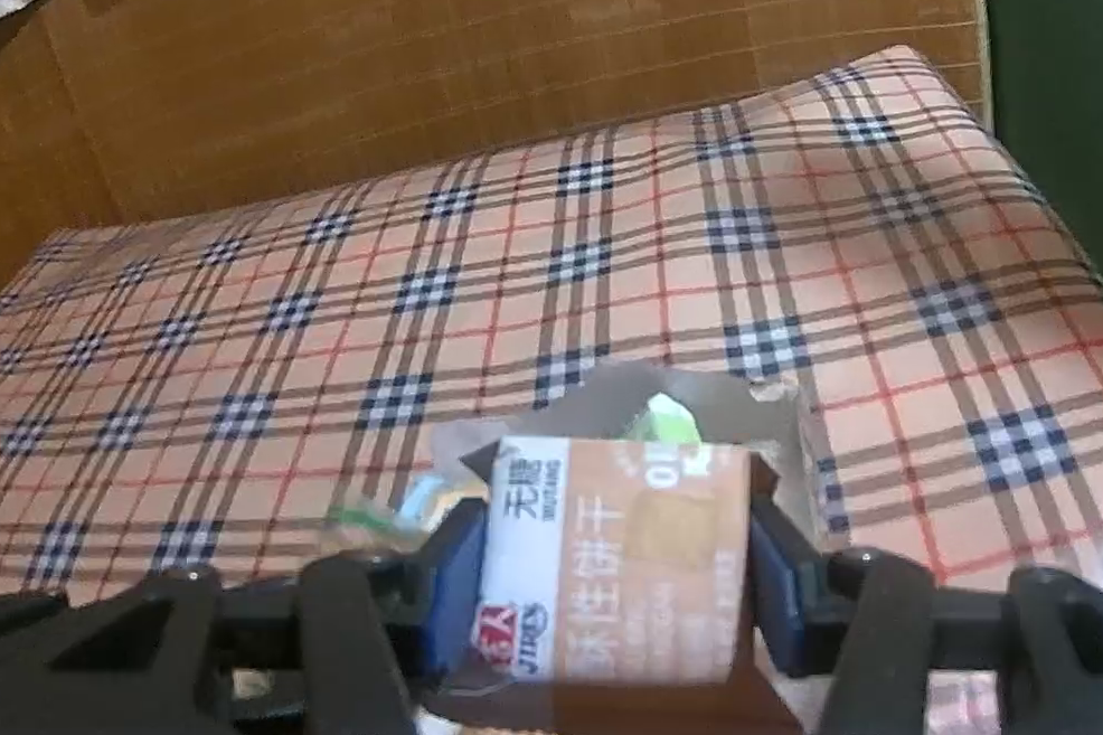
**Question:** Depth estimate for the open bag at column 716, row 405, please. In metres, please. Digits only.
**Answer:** 0.338

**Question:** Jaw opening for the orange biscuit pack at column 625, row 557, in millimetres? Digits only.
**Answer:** 37

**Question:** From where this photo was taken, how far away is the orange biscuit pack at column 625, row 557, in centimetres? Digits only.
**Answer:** 11.4

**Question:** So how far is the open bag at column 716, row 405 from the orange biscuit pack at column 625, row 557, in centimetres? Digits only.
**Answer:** 22.8

